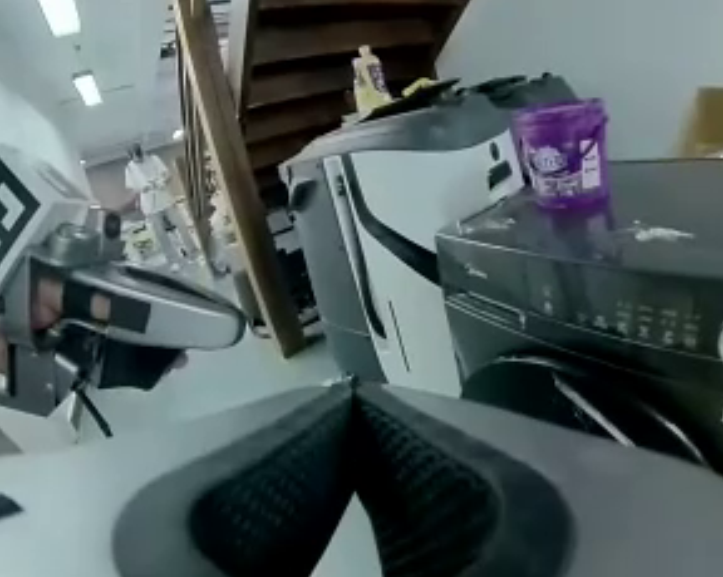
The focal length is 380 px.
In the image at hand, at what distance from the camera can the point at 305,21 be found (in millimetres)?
1552

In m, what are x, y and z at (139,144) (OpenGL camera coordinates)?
(-2.728, 1.658, -3.945)

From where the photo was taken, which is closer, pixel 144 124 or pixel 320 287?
pixel 320 287

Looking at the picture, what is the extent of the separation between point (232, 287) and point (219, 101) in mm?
2152

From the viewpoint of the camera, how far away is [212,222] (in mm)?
2368

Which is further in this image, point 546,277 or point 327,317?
point 327,317

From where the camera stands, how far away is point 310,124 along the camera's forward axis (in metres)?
2.095

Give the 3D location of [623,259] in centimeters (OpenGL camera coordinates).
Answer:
(32.3, 2.3, -41.6)

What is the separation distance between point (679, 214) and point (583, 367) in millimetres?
273

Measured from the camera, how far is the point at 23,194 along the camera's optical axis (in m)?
0.171

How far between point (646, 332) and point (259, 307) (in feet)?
6.411

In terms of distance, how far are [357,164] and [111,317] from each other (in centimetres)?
87.5

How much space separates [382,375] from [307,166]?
74.7 centimetres

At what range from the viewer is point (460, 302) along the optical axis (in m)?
0.714

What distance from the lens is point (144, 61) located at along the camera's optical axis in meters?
3.353

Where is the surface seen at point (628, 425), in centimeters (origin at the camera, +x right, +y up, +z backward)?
(34.3, -19.2, -43.9)

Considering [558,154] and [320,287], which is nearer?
[558,154]

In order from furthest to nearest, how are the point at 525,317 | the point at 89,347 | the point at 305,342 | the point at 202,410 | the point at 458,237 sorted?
the point at 305,342 → the point at 202,410 → the point at 458,237 → the point at 525,317 → the point at 89,347

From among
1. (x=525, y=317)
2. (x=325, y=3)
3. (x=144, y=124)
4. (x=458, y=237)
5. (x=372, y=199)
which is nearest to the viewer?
(x=525, y=317)

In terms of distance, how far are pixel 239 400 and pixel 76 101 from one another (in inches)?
159.57

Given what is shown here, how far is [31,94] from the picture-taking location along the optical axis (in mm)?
2585

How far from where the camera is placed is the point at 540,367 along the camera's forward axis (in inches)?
20.98

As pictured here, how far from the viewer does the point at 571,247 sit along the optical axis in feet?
1.614
